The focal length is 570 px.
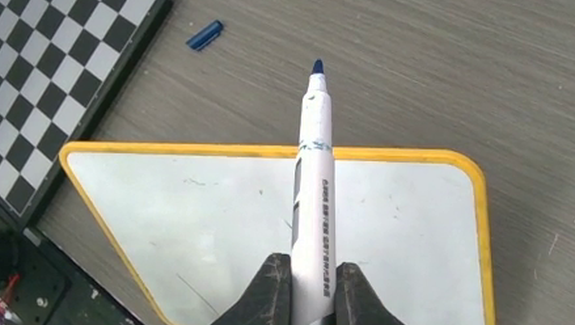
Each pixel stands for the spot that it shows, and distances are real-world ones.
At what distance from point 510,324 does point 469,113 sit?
6.89 inches

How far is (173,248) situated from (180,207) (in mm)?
45

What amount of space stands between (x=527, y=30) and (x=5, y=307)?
0.609m

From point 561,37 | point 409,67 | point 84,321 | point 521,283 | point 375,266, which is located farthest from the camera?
point 84,321

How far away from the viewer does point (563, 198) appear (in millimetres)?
422

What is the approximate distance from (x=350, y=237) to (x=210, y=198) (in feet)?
0.335

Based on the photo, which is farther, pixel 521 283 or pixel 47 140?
pixel 47 140

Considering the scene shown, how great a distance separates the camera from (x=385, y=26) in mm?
526

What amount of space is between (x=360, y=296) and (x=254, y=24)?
1.682ft

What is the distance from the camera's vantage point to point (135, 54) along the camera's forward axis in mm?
640

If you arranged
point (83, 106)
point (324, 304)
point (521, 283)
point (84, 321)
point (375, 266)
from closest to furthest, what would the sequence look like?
point (324, 304)
point (375, 266)
point (521, 283)
point (84, 321)
point (83, 106)

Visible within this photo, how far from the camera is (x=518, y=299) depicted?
0.419m

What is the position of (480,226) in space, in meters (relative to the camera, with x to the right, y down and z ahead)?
(0.105, 0.035, 0.301)

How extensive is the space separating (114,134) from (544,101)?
0.443 metres

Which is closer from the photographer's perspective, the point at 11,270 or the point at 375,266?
the point at 375,266

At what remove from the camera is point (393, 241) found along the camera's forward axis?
33.7 cm

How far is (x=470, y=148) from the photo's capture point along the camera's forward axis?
464 mm

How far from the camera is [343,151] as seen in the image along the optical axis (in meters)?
0.315

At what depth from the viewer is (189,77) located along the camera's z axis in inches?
24.20

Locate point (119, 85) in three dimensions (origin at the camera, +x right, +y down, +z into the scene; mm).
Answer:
(-184, -84, 648)

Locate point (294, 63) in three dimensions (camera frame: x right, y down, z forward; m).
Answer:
(0.008, -0.095, 0.561)

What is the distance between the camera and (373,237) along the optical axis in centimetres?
34.1

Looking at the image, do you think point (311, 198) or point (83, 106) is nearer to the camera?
point (311, 198)
